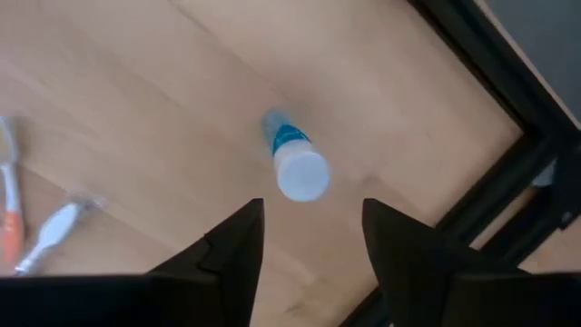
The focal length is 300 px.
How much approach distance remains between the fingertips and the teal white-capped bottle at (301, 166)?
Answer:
About 17 mm
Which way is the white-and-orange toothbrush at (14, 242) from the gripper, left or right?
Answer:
Left
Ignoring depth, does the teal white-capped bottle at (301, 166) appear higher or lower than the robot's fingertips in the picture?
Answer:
Higher
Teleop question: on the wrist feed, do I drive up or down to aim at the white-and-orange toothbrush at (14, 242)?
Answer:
Down
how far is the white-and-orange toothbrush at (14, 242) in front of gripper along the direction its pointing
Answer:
About 71 mm
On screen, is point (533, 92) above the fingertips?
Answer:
Yes
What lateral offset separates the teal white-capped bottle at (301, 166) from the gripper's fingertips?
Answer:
Left: 5 mm
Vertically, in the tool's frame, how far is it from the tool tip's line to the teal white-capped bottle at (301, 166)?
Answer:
Up: 11 mm
